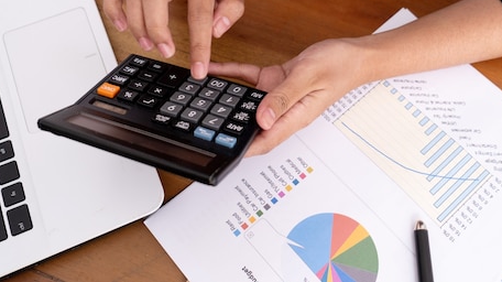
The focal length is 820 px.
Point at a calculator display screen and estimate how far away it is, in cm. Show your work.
Location: (140, 139)
Edges: (68, 117), (211, 160)
Span in the image = √((211 − 68)² + (160 − 117)²) = 149 px
Actual span ≈ 11.7 cm
Distance from the camera = focal length × actual span / span in the image = 820 × 11.7 / 149 = 64.4 cm
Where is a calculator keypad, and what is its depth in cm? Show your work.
Location: (182, 101)
Edges: (105, 79), (254, 121)
Span in the image = √((254 − 105)² + (121 − 79)²) = 155 px
Actual span ≈ 12.8 cm
Distance from the camera = focal length × actual span / span in the image = 820 × 12.8 / 155 = 67.7 cm
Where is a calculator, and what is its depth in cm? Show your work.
Location: (165, 119)
Edges: (40, 119), (258, 128)
Span in the image = √((258 − 40)² + (128 − 119)²) = 218 px
Actual span ≈ 17.6 cm
Distance from the camera = focal length × actual span / span in the image = 820 × 17.6 / 218 = 66.2 cm
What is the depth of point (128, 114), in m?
0.669
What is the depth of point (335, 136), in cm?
71.7
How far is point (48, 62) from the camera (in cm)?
73.2
